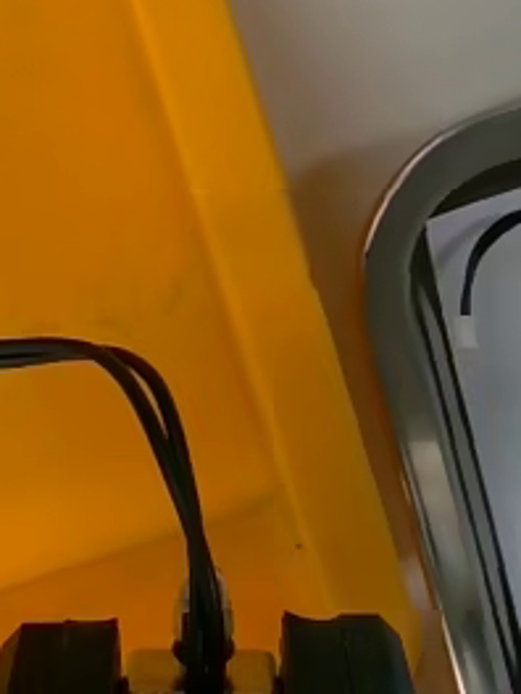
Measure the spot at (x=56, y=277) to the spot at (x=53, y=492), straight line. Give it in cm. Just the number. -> 5.7
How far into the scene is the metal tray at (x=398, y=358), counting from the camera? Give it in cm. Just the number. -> 24.1
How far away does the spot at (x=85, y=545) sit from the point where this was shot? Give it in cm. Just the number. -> 27.8
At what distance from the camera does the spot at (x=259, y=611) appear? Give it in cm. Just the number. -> 24.5
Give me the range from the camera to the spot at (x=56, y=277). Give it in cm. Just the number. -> 25.3
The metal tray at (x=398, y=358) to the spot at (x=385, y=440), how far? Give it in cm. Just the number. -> 4.2
